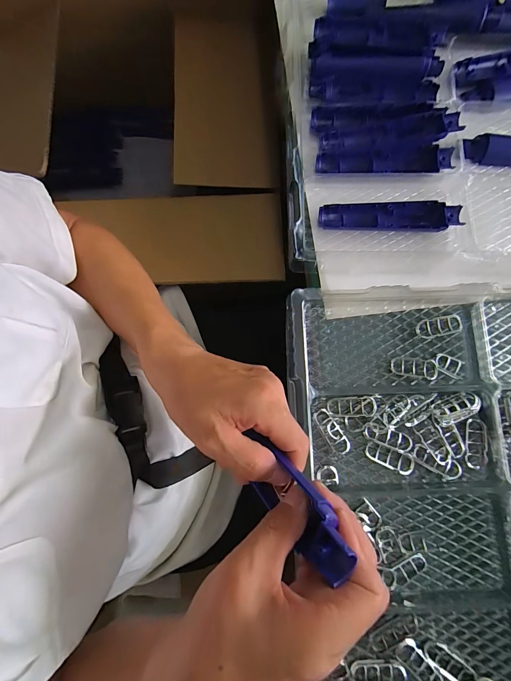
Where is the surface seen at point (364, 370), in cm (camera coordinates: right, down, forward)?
(12.6, 3.5, 37.5)

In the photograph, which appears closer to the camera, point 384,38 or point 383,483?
point 383,483

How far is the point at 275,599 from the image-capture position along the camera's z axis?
0.581 feet

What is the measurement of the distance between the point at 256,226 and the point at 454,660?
2.074ft

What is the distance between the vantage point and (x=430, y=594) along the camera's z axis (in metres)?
0.334

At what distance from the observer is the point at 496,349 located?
14.98 inches

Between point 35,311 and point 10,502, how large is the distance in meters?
0.136

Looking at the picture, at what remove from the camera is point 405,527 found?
34.7cm

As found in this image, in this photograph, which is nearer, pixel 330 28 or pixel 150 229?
pixel 330 28

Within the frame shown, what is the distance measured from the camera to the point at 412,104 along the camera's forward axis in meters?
0.410

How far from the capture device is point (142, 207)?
581 millimetres

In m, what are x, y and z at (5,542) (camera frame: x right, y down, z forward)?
(-0.167, 0.135, 0.217)

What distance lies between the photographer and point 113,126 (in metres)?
0.771

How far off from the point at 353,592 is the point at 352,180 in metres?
0.416

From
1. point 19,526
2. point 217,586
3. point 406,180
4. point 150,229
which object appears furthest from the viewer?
point 150,229

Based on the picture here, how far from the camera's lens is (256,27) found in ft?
2.109

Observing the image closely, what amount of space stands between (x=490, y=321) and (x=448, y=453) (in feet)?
0.542

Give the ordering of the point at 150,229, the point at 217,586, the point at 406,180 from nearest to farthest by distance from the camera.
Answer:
the point at 217,586, the point at 406,180, the point at 150,229

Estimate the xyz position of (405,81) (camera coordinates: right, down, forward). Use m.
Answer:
(0.194, -0.335, 0.421)

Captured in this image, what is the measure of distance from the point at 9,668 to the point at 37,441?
131mm

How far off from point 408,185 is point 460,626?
495 mm

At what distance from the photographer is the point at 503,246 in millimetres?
395

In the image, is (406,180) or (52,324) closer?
(52,324)
